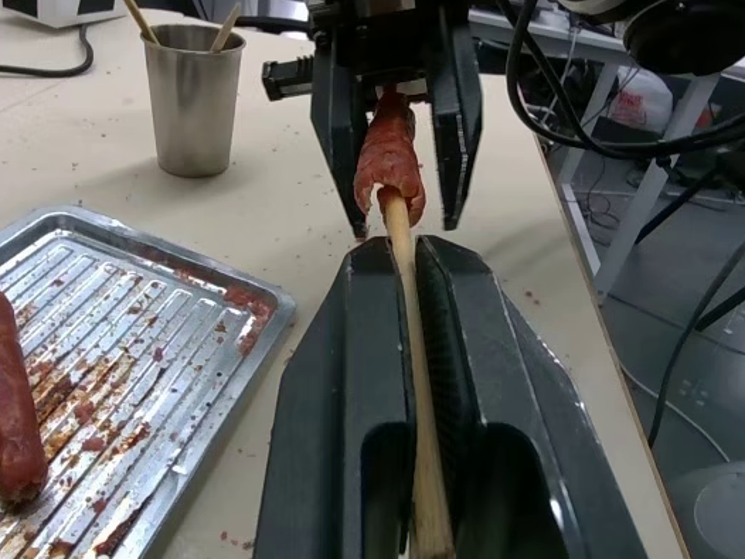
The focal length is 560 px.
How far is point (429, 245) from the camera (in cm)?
9.0
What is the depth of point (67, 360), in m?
0.223
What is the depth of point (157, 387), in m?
0.220
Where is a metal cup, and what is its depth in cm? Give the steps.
Pixel: (194, 92)
Edge pixels: (194, 26), (194, 176)
Size in the image = 176 - 26 = 150 px
Real size ~ 9.8 cm
Distance from the camera = focal length * real size / size in the image = 560 * 9.8 / 150 = 36.6 cm
